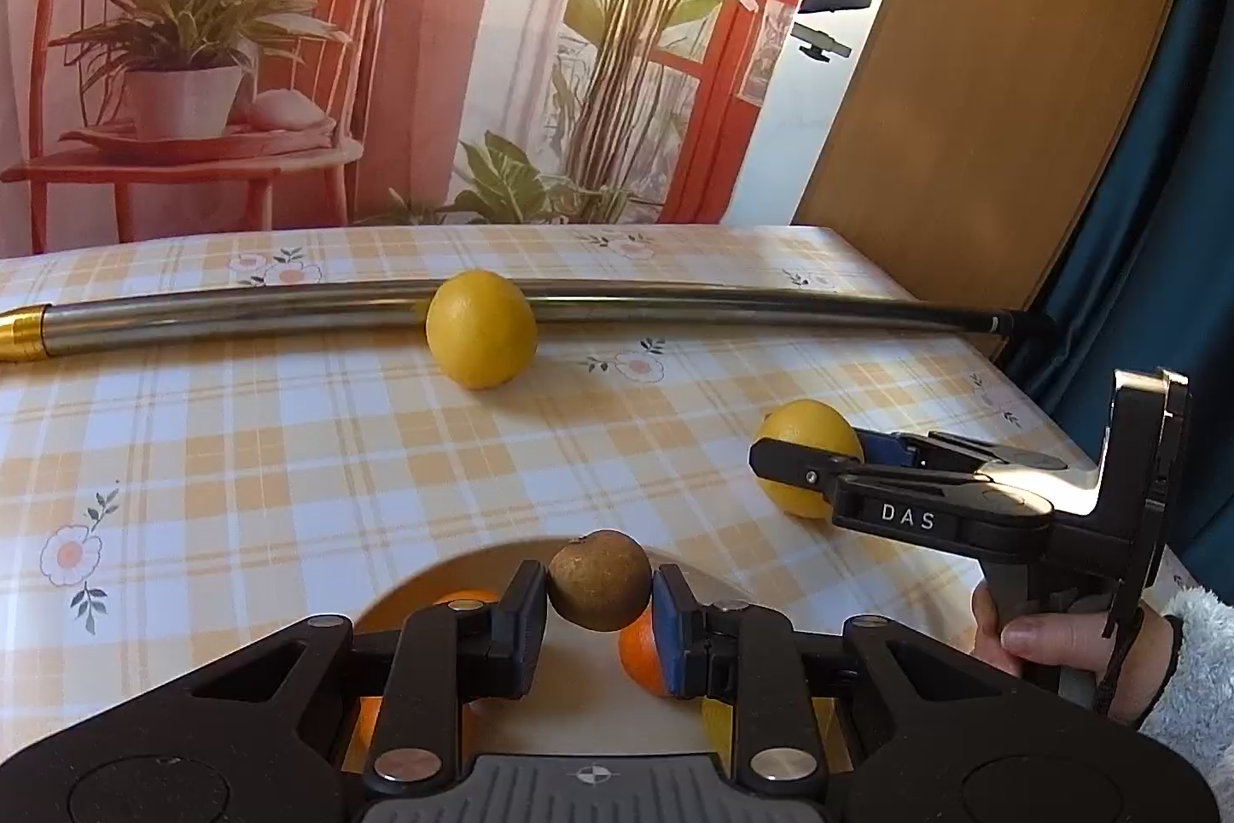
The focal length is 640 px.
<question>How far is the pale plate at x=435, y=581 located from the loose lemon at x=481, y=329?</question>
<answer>0.136m</answer>
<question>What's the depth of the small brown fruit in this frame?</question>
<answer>0.139m</answer>
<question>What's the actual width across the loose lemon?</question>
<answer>0.055m</answer>
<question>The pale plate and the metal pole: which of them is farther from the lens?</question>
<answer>The metal pole</answer>
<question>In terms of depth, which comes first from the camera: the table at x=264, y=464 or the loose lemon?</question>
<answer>The table</answer>
